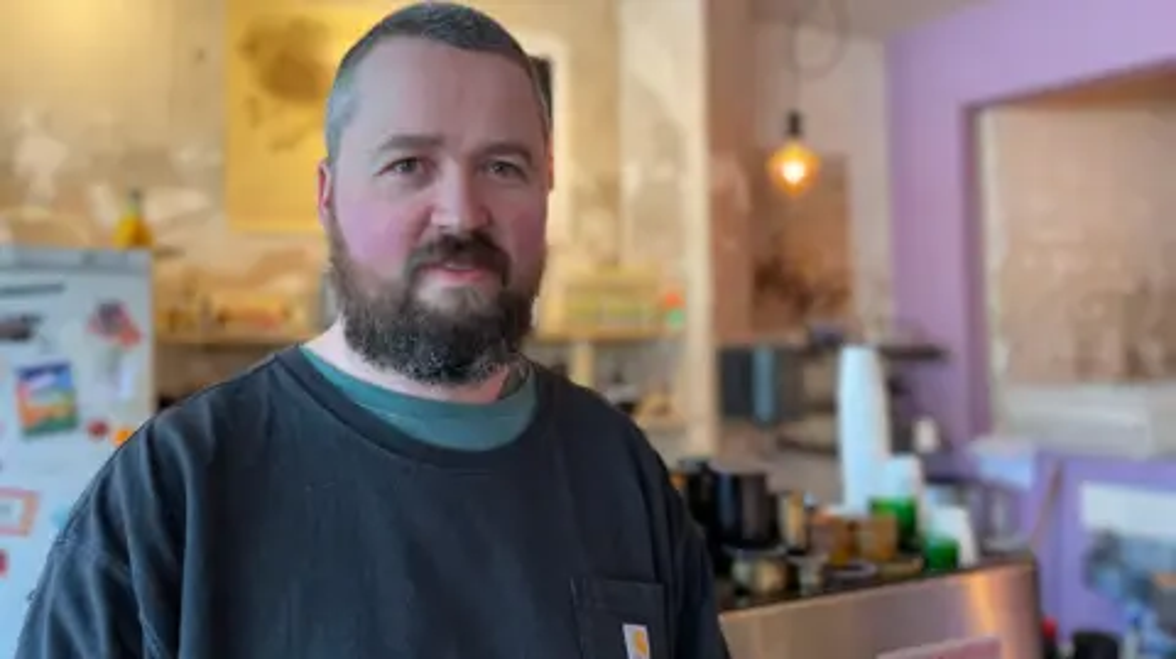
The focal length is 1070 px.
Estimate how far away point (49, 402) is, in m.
1.849
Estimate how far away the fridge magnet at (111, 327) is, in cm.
193.3
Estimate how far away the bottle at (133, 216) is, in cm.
226.6
